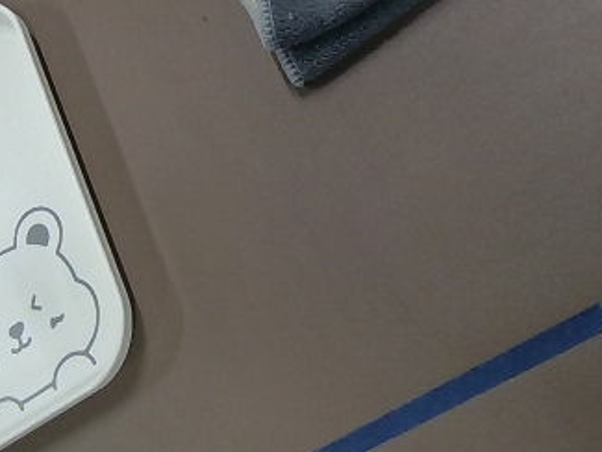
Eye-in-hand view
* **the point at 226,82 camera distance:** 39.5cm
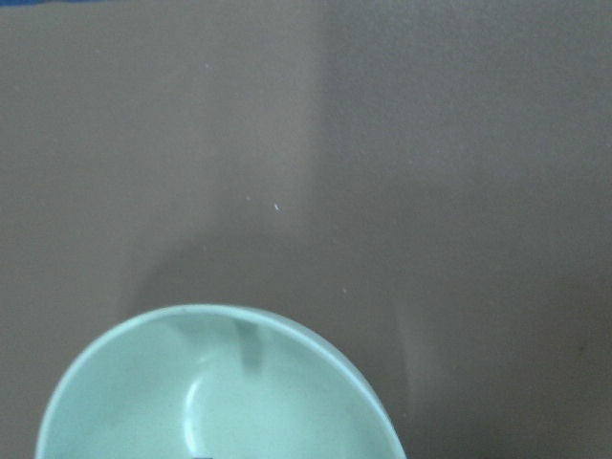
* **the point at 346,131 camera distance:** 18.8cm
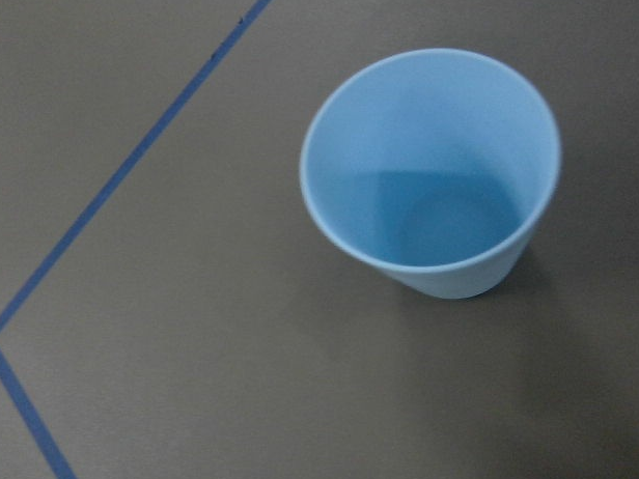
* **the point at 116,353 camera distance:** 27.1cm
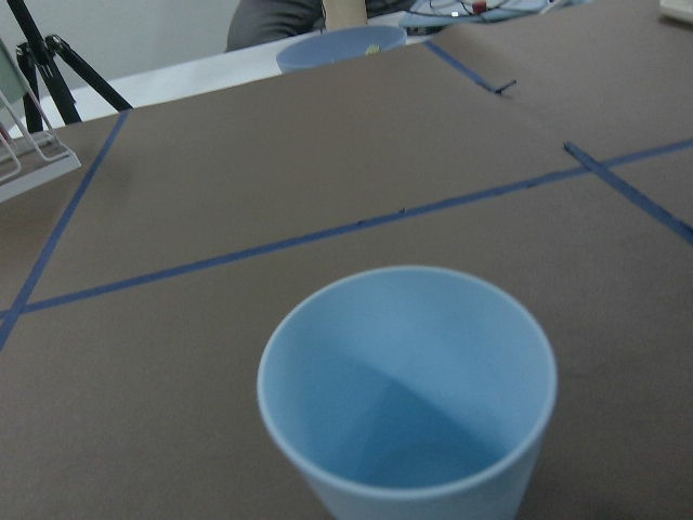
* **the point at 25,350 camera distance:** 30.2cm
